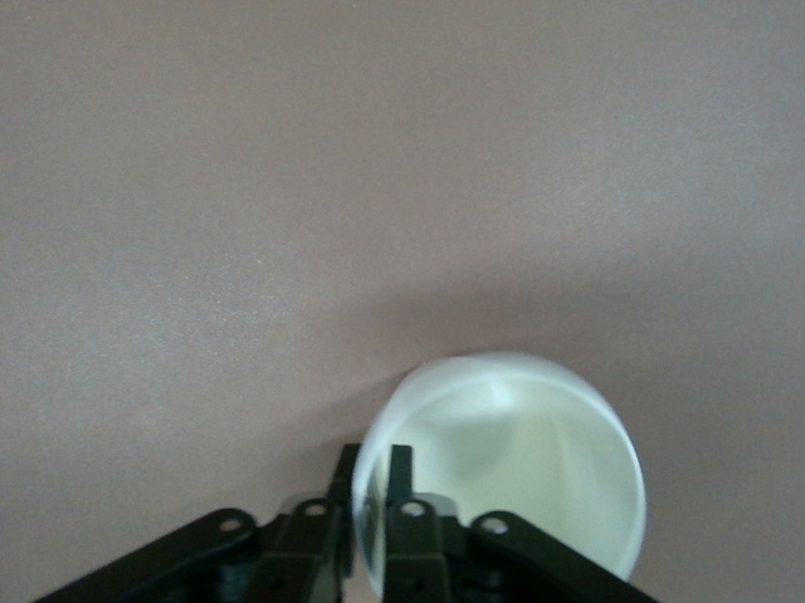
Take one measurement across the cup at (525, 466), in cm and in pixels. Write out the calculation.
Actual size ≈ 8.3 cm
Edge pixels: (354, 477), (636, 460)
Size in the image = √((636 - 354)² + (477 - 460)²) = 283 px
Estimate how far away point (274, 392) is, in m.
0.206
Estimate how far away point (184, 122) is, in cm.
20.7
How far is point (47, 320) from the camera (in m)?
0.202
